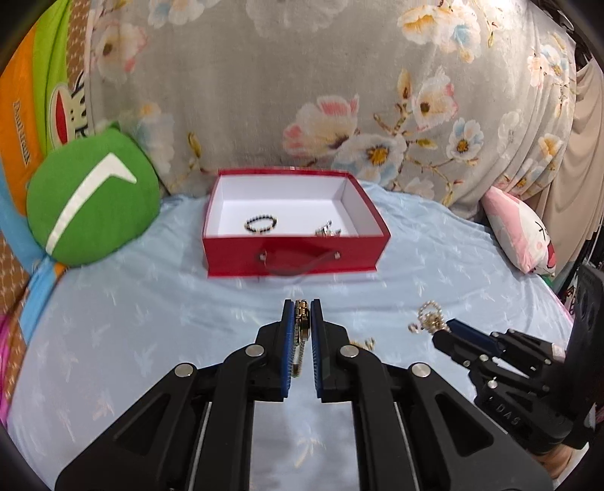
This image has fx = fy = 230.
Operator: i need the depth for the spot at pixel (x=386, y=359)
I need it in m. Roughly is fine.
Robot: Roughly 0.30m
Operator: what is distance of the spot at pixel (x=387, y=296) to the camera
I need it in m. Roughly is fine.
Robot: Roughly 0.40m
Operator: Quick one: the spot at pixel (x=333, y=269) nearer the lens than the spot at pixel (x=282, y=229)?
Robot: Yep
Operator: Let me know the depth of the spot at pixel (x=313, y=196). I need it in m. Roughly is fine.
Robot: Roughly 0.60m
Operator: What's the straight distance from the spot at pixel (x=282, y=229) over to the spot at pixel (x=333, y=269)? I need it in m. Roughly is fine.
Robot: Roughly 0.15m
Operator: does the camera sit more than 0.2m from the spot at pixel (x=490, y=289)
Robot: Yep
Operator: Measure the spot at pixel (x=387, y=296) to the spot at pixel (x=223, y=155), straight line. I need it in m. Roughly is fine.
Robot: Roughly 0.49m
